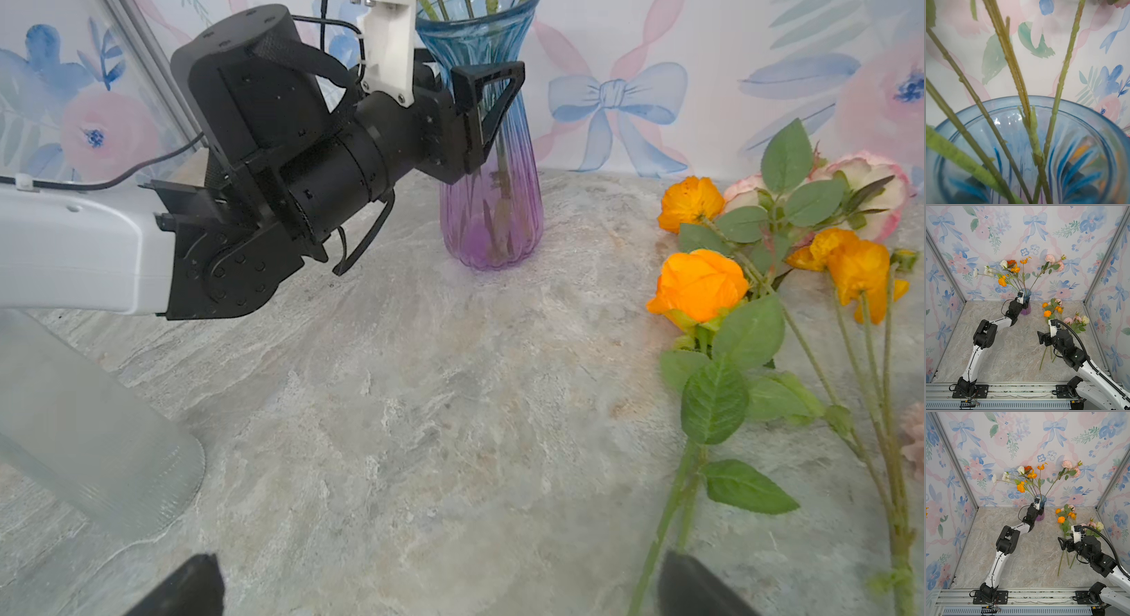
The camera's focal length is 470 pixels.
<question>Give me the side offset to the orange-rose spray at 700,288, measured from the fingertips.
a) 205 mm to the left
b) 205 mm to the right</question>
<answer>b</answer>
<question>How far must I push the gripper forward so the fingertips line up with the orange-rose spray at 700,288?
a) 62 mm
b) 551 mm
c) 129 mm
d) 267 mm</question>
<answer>d</answer>
